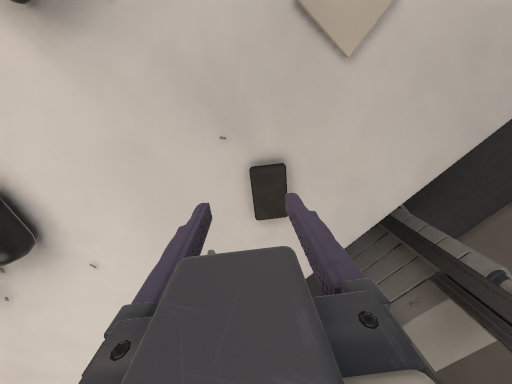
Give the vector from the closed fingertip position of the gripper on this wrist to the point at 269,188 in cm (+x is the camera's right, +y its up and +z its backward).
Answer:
(2.6, 1.8, -9.6)

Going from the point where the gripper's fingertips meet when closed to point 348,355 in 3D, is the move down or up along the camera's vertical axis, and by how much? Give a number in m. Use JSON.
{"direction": "down", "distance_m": 0.025}

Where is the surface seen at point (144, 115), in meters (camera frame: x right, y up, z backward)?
(-0.142, 0.097, -0.234)

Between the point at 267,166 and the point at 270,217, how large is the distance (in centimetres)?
7.9

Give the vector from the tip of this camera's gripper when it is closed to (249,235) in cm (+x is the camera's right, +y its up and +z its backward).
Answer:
(-0.4, -6.0, -14.0)

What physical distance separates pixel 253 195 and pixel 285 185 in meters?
0.05

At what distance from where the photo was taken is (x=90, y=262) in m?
0.31

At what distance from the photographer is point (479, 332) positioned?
647 mm

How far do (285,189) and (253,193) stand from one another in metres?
0.05

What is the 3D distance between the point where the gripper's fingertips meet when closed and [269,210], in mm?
113

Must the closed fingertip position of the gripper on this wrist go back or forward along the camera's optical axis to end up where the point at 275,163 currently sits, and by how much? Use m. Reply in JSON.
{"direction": "forward", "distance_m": 0.098}

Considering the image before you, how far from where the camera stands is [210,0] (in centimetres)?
19.7

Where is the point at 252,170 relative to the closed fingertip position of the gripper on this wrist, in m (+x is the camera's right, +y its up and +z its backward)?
(0.002, 0.043, -0.086)

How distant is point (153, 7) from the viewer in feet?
0.65

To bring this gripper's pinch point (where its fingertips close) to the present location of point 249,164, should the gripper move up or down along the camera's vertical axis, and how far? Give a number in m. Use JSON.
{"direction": "up", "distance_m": 0.052}

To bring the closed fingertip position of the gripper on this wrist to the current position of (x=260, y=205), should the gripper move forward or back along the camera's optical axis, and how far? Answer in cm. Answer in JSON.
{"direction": "forward", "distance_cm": 10.5}

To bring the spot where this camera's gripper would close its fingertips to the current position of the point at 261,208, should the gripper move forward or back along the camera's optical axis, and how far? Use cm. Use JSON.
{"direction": "forward", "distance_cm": 10.7}

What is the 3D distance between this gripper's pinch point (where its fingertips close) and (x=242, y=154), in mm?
112

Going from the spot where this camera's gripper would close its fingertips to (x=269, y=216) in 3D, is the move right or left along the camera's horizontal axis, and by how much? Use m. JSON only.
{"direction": "right", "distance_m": 0.028}

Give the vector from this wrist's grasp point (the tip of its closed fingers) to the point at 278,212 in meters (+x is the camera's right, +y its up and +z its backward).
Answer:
(0.041, -0.018, -0.111)
